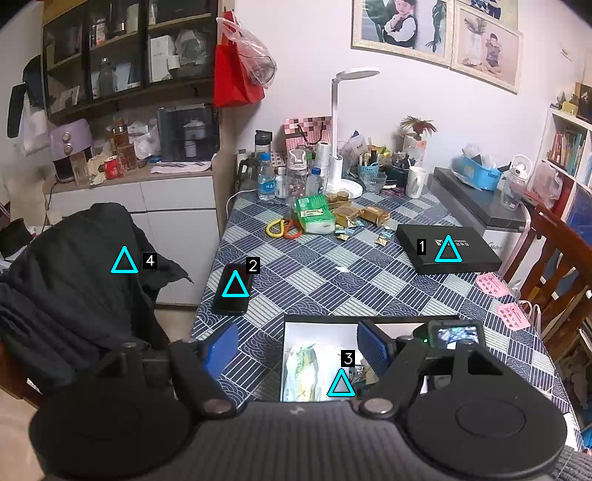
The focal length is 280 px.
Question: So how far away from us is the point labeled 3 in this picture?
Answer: about 418mm

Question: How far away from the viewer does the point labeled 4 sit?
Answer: about 535mm

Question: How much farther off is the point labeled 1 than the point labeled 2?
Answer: about 110mm

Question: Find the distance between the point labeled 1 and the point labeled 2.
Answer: about 640mm

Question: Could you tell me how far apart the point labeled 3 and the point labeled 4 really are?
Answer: about 518mm

